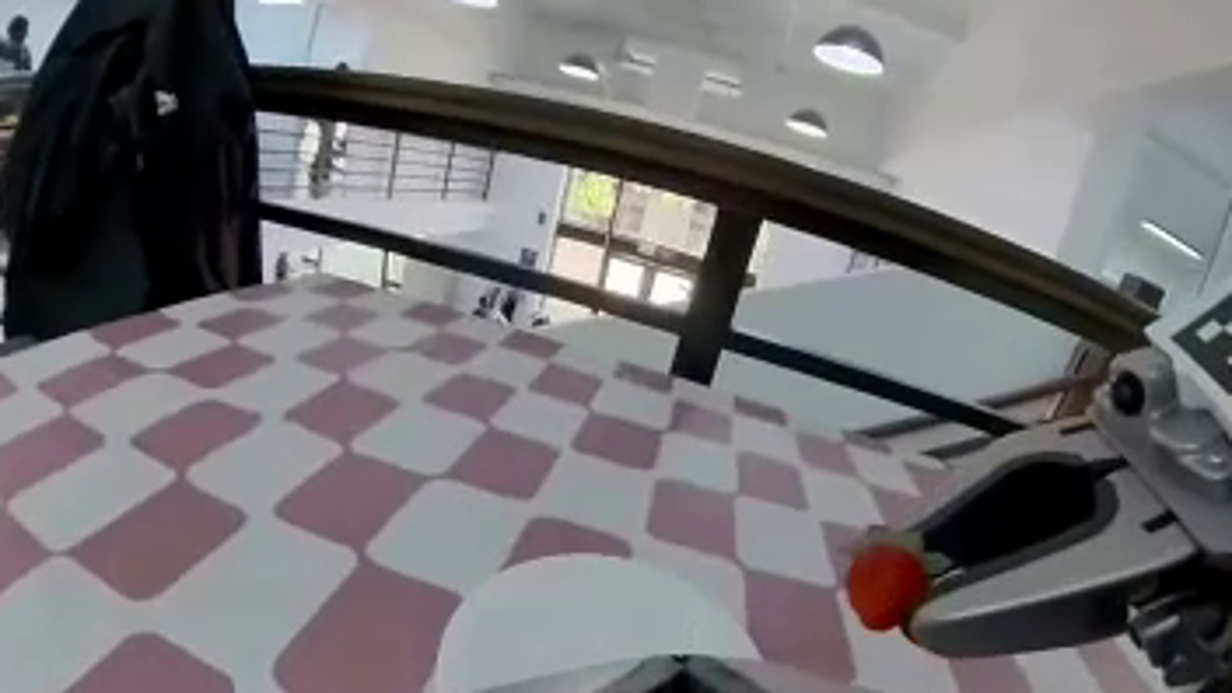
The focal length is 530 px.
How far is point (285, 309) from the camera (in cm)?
49.3
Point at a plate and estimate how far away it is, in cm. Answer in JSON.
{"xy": [582, 628], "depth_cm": 24.5}
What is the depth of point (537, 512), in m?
0.328
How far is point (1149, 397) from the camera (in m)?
0.156
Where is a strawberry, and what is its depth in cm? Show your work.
Position in the image: (890, 579)
Edge pixels: (876, 539), (898, 628)
Size in the image = sqrt((898 - 876)^2 + (628 - 539)^2) = 92 px
Real size: about 3.3 cm
Distance = focal length * real size / size in the image = 530 * 3.3 / 92 = 19.0 cm
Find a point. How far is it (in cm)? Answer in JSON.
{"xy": [684, 684], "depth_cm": 10.1}
